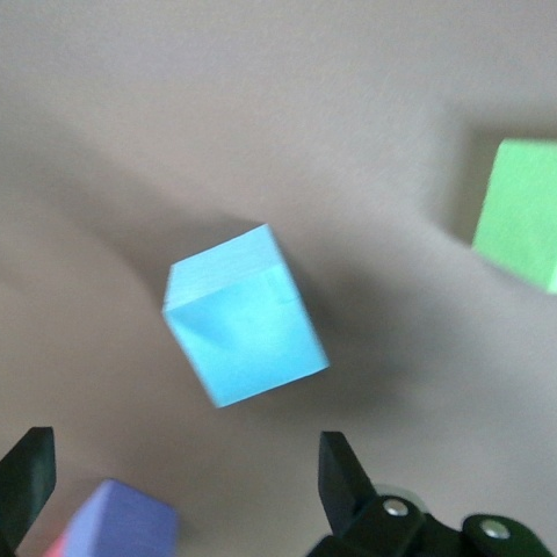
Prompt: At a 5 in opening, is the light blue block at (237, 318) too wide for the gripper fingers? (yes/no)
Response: No

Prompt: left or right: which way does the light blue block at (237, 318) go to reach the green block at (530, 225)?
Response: Right

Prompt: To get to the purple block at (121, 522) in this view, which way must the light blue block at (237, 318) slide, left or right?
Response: Left

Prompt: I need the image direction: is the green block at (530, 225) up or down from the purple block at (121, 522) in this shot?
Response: Up

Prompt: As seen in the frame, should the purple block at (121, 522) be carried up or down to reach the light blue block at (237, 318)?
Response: Up

